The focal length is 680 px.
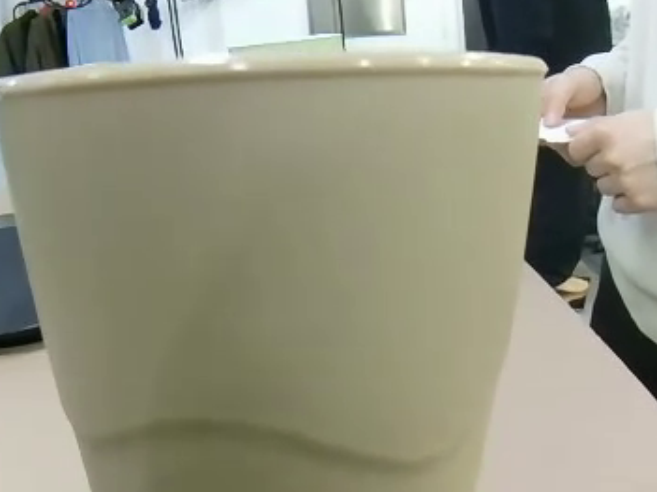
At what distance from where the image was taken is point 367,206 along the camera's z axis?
0.225 ft

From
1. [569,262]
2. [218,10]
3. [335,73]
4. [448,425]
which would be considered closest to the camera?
[335,73]

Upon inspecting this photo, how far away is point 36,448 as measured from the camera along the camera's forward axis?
284 millimetres

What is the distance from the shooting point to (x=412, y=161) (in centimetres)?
6.9

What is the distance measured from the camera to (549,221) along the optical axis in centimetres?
242.4

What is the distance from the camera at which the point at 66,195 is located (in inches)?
2.75

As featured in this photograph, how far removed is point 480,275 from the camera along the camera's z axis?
8.0 cm

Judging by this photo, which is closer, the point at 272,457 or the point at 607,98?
the point at 272,457

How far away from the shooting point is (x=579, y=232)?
8.128 feet

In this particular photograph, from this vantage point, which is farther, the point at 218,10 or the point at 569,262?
the point at 218,10

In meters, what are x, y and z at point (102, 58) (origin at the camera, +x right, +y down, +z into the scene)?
(-1.370, -1.188, 3.936)

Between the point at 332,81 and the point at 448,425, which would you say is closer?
the point at 332,81

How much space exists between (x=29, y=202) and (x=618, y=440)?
258 millimetres

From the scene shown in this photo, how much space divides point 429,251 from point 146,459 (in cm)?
4.4

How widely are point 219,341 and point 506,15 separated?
2.323 meters

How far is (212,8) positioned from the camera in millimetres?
4076

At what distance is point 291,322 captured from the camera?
0.072m

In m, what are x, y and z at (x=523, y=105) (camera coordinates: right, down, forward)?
(0.023, -0.017, 0.077)

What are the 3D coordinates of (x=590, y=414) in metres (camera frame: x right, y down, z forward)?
(0.118, 0.072, 0.281)

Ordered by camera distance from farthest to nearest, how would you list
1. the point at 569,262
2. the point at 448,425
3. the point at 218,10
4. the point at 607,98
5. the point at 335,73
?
the point at 218,10 → the point at 569,262 → the point at 607,98 → the point at 448,425 → the point at 335,73

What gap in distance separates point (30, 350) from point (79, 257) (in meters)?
0.358

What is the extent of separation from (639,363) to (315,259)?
24.52 inches
